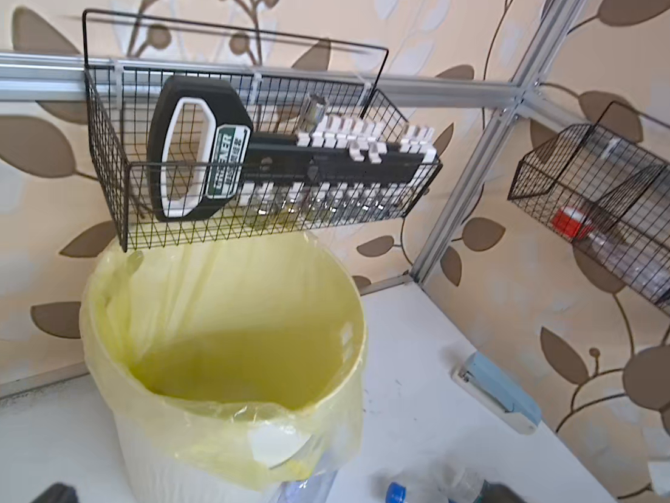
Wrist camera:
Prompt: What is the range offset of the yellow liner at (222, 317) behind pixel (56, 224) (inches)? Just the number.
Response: 3.8

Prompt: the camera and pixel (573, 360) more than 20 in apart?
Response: Yes.

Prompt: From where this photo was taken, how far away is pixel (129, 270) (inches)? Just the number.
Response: 15.6

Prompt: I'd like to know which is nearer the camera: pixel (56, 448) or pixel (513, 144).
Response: pixel (56, 448)

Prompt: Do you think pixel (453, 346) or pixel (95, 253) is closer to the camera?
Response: pixel (95, 253)

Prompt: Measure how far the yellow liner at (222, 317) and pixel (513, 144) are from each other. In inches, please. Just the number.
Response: 24.6

